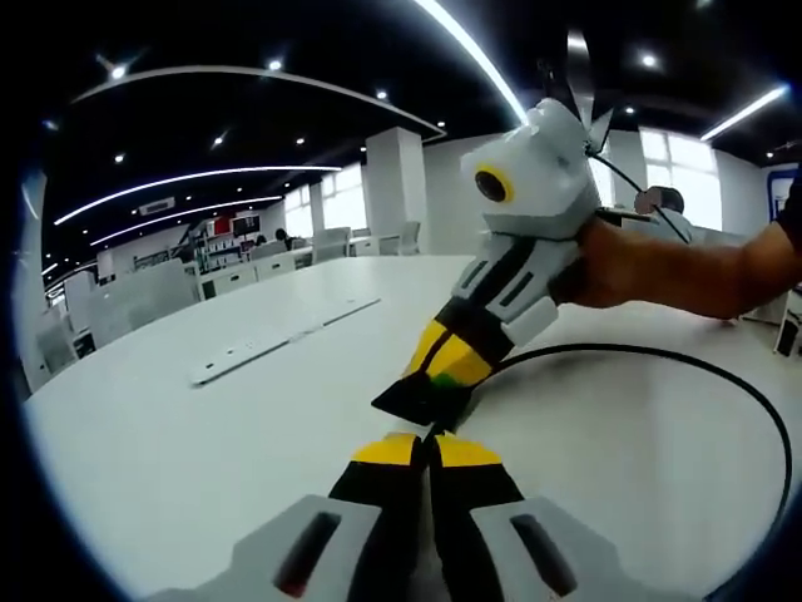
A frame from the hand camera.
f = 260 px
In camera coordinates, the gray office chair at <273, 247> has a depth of 358 centimetres.
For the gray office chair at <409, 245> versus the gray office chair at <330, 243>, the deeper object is the gray office chair at <409, 245>.
